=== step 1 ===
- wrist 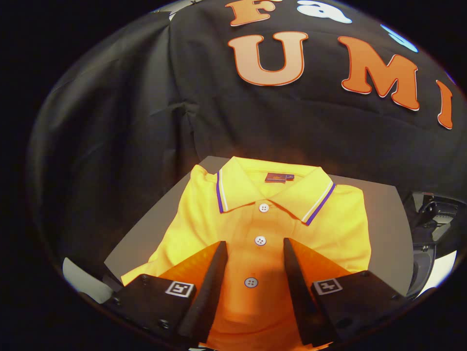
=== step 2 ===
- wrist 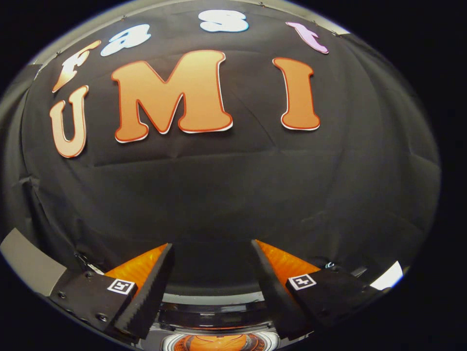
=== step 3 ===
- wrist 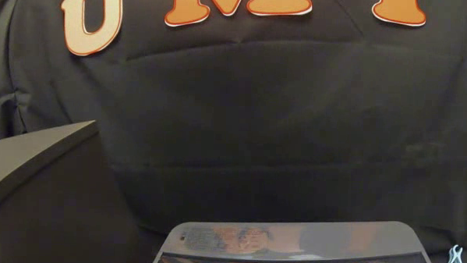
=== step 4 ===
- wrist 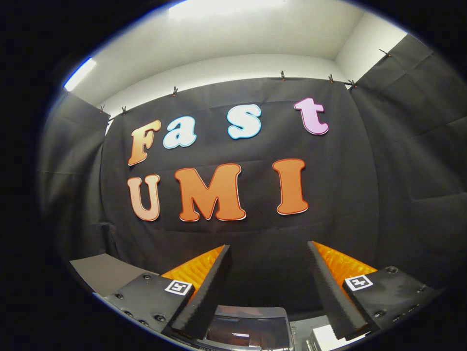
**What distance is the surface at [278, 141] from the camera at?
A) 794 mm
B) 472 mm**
A

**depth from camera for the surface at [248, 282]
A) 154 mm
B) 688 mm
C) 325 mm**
B

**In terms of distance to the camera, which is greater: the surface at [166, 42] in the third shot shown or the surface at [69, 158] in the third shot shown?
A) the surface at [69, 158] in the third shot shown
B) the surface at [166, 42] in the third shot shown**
B

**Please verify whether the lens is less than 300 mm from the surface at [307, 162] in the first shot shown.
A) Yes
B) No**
B

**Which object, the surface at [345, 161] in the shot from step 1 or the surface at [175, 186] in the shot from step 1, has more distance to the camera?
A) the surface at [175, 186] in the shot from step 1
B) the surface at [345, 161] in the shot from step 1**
B

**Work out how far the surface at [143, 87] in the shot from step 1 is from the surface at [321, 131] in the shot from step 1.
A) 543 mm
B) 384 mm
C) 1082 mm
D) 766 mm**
D

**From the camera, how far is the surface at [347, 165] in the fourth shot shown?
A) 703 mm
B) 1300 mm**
A

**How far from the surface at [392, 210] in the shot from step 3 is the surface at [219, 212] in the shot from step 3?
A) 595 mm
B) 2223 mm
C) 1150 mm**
A

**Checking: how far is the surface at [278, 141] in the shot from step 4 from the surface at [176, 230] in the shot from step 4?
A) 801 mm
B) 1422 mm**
A

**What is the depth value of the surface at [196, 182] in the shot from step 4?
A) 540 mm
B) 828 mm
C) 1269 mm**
B

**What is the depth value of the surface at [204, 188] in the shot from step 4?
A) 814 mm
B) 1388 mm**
A

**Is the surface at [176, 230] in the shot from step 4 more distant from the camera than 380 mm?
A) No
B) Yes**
B

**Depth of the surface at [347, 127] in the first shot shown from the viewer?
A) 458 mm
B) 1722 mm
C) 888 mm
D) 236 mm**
A

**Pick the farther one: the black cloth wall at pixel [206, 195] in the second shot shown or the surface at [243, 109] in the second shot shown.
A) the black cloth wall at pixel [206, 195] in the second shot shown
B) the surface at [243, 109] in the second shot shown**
A

